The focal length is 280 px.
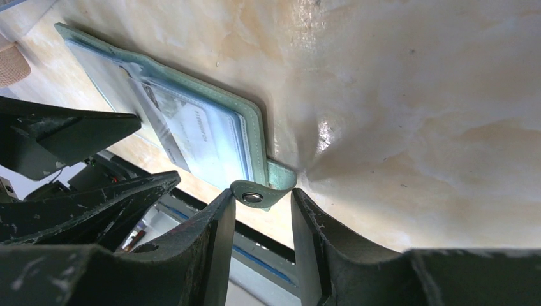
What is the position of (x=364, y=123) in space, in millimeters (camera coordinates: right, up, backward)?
(33, 11, -97)

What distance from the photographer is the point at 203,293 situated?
73mm

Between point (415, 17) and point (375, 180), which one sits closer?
point (415, 17)

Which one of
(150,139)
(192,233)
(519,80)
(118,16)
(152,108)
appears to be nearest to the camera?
(519,80)

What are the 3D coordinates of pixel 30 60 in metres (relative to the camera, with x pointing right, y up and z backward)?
(-0.270, 0.106, -0.306)

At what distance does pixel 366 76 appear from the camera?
0.08 m

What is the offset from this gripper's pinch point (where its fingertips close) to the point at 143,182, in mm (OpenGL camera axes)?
(-72, 4, -15)

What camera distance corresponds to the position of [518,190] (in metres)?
0.08

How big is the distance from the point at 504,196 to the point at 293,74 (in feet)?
0.26

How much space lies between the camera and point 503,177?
8.1 cm

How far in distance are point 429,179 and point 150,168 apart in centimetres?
32.7

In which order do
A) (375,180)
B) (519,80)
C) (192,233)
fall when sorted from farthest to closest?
(375,180) → (192,233) → (519,80)

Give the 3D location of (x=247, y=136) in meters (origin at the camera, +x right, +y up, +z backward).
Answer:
(-0.011, 0.009, -0.135)

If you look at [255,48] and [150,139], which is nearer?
[255,48]

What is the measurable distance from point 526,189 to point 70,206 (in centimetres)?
18.0

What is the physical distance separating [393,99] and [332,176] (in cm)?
5.5

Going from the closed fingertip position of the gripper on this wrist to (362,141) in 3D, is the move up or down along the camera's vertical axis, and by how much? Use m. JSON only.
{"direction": "up", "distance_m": 0.025}

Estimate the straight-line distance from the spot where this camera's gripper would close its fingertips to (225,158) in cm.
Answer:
3.2

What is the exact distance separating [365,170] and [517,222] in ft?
0.17

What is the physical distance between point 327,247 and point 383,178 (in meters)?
0.05

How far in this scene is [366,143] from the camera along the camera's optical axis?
103 mm

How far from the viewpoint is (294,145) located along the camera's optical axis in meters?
0.13

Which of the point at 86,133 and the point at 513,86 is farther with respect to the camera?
the point at 86,133

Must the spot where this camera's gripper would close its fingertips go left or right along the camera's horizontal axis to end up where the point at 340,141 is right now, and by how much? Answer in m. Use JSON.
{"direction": "right", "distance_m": 0.032}

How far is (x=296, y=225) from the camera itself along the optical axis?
0.12 m

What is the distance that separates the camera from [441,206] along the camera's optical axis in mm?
104

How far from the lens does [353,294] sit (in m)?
0.05
